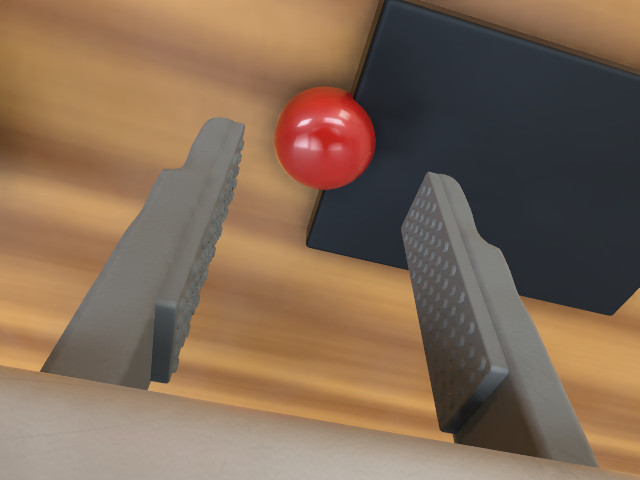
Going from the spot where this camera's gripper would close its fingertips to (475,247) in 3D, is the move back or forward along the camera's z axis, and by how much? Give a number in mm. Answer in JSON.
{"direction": "back", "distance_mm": 38}

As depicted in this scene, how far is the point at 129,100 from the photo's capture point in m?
0.169

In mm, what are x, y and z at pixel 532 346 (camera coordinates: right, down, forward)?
(39, 20, 85)

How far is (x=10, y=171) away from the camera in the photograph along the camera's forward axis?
0.189 metres

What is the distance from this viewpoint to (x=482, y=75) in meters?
0.149

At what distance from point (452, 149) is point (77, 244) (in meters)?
0.170

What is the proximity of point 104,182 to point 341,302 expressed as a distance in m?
0.122

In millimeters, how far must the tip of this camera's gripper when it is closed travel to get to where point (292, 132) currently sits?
19

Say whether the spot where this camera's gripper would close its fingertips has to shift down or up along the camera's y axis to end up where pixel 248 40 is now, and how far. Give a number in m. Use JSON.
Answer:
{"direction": "up", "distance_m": 0.044}

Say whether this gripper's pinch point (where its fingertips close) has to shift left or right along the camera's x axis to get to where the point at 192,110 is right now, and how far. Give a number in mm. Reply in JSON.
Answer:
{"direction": "left", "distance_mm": 50}

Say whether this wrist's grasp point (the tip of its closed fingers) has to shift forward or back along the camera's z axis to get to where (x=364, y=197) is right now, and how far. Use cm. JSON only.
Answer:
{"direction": "forward", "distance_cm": 3.4}

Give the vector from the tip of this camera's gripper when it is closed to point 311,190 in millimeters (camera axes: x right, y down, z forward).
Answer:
(-6, 3, 47)

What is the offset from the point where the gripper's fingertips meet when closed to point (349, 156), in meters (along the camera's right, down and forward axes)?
(0.007, -0.005, 0.011)

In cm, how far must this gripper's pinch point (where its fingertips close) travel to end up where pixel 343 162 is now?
1.4

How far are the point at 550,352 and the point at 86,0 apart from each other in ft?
0.872

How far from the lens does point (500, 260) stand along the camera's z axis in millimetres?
105

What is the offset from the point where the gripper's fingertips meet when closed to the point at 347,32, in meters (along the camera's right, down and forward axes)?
(0.006, -0.046, 0.009)

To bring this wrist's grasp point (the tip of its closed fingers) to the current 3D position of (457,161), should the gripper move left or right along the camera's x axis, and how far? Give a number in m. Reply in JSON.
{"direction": "right", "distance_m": 0.048}

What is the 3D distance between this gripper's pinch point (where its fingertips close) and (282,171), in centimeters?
4.6

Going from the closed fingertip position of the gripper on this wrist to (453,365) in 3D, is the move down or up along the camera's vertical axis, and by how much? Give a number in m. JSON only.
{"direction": "down", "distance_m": 0.049}
